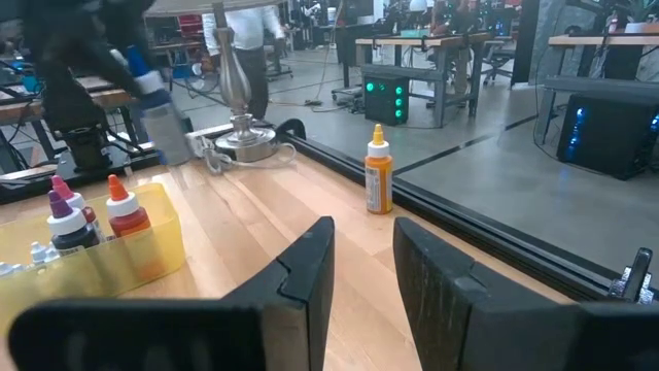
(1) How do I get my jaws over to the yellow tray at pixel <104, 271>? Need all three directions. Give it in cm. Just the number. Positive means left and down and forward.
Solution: [+23.2, +13.9, +18.0]
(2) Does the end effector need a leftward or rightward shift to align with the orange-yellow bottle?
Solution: right
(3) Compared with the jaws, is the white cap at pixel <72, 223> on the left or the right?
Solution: left
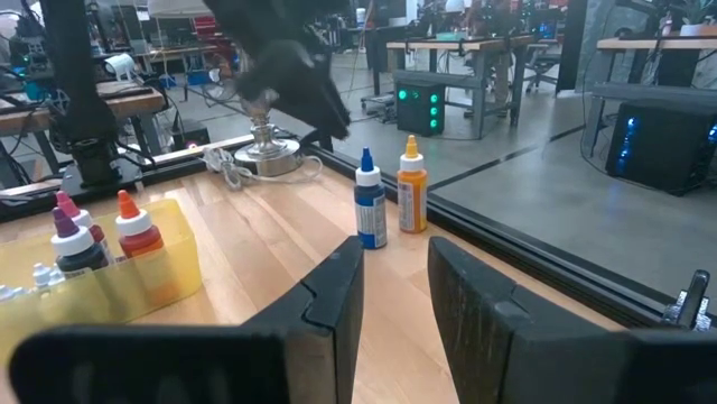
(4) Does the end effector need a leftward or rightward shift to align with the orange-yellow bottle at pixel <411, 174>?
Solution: right
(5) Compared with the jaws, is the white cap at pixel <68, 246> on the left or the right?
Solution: left
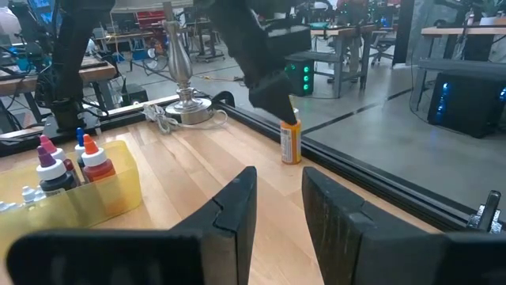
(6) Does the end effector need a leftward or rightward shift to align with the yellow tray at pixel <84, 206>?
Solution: left
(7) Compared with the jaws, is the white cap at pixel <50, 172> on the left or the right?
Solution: left
